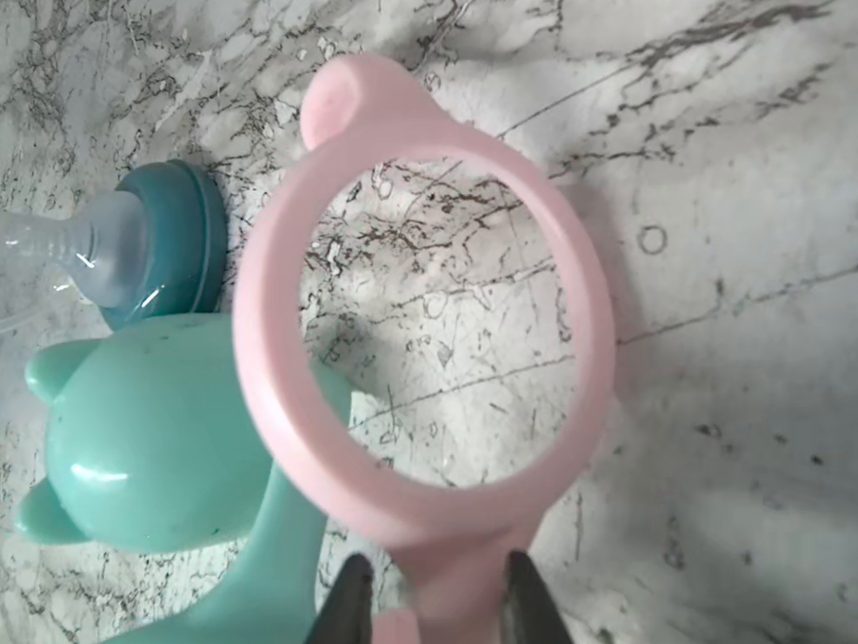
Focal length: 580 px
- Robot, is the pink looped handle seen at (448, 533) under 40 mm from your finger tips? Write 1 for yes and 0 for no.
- 1
